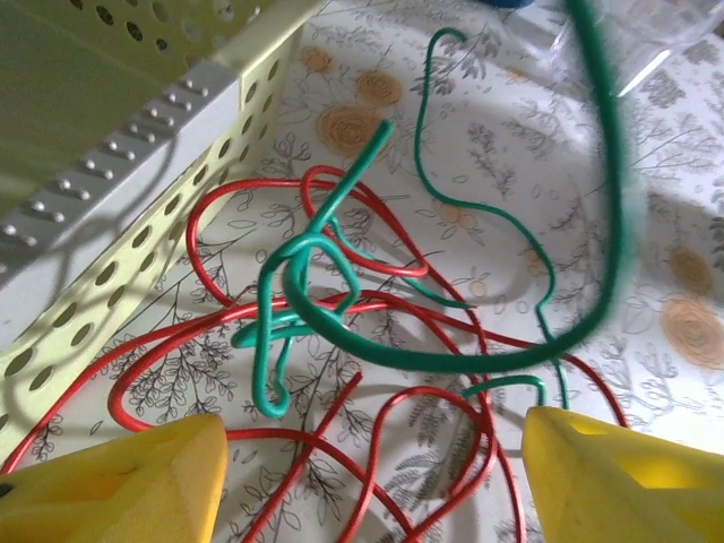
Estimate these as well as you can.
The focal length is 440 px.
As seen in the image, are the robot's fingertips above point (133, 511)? yes
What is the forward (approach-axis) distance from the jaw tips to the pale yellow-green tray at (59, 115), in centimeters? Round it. 12cm
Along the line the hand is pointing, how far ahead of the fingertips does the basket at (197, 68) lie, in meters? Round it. 0.05m
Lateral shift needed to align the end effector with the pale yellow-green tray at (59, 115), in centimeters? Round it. left 13cm
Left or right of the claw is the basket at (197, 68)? left
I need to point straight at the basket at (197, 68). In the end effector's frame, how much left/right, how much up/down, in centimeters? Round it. left 4cm and up 7cm
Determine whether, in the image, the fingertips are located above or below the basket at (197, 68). below
